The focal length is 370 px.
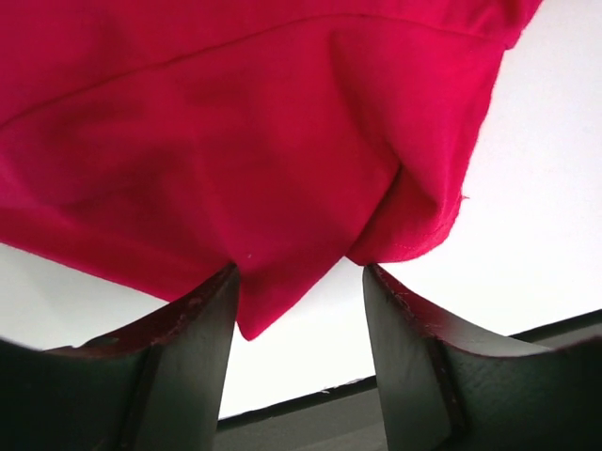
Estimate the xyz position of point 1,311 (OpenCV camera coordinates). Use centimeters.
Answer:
(-11.3, 3.1, 13.6)

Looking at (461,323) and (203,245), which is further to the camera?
(203,245)

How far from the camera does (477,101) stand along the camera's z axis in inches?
4.98

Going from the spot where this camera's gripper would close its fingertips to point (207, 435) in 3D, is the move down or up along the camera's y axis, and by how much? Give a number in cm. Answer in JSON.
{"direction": "down", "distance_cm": 4.2}

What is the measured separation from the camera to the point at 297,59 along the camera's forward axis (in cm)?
11.0

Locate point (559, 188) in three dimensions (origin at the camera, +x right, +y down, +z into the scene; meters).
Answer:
(0.117, -0.018, 0.166)

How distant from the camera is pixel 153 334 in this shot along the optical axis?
0.079 m

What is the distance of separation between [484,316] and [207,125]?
6.93 inches

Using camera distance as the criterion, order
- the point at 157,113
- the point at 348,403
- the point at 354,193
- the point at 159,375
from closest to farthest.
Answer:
the point at 159,375 → the point at 157,113 → the point at 354,193 → the point at 348,403

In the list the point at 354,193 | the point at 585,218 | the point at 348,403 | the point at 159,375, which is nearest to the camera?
the point at 159,375

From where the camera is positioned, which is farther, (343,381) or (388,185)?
(343,381)

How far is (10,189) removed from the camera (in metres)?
0.110

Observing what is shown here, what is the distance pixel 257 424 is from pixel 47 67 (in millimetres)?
193

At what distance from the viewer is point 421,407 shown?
0.080m

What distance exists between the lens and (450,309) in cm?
19.2

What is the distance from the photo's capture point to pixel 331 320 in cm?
17.8

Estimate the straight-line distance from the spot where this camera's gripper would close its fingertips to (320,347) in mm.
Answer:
57

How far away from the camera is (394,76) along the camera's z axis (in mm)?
113

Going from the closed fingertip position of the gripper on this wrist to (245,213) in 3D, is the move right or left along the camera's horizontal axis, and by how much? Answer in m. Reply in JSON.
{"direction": "left", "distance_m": 0.019}

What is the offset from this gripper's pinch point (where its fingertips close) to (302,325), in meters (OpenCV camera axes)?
(0.001, 0.029, 0.026)

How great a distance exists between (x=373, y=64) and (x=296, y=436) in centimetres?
20.7

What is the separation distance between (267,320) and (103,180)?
3.30 inches

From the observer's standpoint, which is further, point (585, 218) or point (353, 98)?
point (585, 218)

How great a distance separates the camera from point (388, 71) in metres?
0.112

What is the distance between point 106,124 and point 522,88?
14.6 cm

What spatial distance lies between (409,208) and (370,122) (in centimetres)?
3.6

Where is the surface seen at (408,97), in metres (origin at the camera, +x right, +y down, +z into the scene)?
(0.033, -0.041, 0.116)
